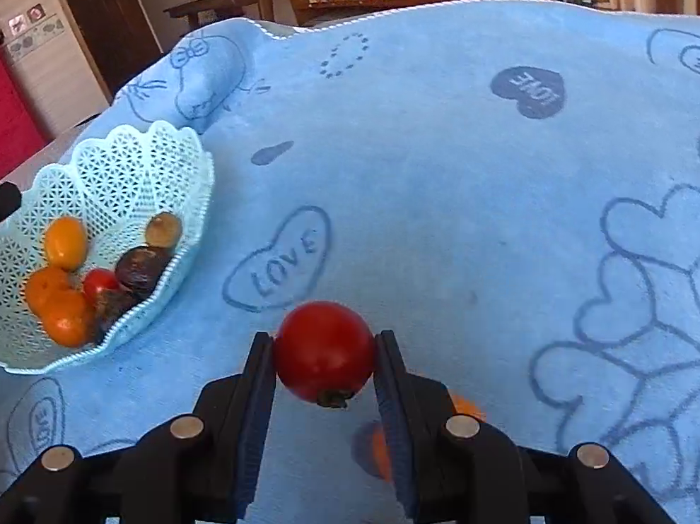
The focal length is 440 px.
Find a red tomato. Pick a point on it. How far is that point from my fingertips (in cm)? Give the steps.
Where the fingertips would meet: at (328, 353), depth ≈ 12.9 cm
Red tomato: at (322, 349), depth ≈ 11.1 cm
Ahead = object depth - fingertip depth = 11.1 - 12.9 = -1.8 cm
Right of the fingertips ≈ -0.2 cm
Down from the fingertips ≈ -0.6 cm
Straight-line distance = √(ahead² + right² + down²) = √((-1.8)² + (-0.2)² + (-0.6)²) = 1.9 cm
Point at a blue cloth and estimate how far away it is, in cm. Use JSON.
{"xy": [628, 231], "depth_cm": 18.8}
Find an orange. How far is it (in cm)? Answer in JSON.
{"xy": [66, 241], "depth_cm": 29.4}
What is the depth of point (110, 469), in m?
0.067
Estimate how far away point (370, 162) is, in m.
0.300
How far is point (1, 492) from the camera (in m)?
0.177
